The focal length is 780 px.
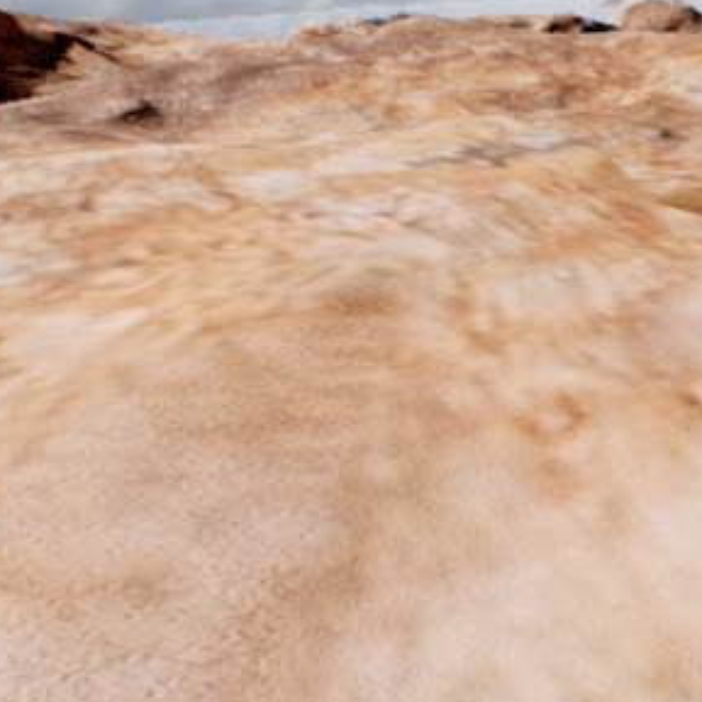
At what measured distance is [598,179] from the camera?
601cm

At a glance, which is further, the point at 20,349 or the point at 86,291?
the point at 86,291

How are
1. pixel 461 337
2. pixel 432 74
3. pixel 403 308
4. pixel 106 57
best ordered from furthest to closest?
pixel 106 57, pixel 432 74, pixel 403 308, pixel 461 337

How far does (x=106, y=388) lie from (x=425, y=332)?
1.54m

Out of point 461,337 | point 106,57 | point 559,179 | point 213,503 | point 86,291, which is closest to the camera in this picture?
point 213,503

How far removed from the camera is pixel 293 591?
257 centimetres

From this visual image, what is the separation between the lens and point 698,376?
3408 mm

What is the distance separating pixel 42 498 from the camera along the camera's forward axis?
9.35 feet

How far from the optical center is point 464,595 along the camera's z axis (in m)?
2.47

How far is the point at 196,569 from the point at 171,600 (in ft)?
0.45

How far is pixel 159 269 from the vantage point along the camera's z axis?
4.93 m

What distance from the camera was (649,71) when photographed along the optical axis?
66.0ft

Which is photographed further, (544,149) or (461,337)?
(544,149)

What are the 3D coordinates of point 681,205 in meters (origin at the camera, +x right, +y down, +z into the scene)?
(3.78, -1.68, 8.51)

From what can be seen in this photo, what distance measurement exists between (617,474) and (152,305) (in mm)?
2627

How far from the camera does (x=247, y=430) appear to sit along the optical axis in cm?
325

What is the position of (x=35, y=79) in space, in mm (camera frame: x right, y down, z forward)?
(-12551, -11043, 30858)

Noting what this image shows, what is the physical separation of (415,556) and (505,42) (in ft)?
72.9

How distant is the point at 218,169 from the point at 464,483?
16.7 feet

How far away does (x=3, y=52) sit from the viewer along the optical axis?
30513 millimetres

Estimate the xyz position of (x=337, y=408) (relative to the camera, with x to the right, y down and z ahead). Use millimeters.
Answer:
(-44, 221, 3419)

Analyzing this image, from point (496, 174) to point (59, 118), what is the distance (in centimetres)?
1074
